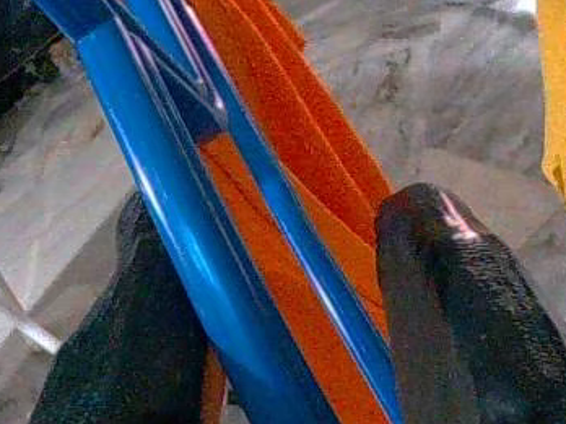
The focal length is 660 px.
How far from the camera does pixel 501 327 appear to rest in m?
0.065

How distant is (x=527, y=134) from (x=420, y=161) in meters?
0.204

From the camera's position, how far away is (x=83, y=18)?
8.3cm

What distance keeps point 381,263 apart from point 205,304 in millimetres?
31

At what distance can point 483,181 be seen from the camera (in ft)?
3.990

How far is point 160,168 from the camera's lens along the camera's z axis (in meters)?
0.073

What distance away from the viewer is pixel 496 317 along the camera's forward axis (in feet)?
0.217

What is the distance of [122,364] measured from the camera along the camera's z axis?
62mm

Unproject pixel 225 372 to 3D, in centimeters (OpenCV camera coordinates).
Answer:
(-0.6, 1.7, 7.0)

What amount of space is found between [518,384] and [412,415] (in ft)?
0.052

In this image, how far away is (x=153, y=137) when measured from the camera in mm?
74

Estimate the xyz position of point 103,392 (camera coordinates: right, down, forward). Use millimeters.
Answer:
(-16, 16, 60)

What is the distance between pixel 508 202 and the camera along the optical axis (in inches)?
45.53

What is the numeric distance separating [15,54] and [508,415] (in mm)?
105

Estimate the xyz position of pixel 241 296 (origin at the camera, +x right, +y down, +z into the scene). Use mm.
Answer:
(-4, 9, 70)

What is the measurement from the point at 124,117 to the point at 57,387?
32mm

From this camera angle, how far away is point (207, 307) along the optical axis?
69mm
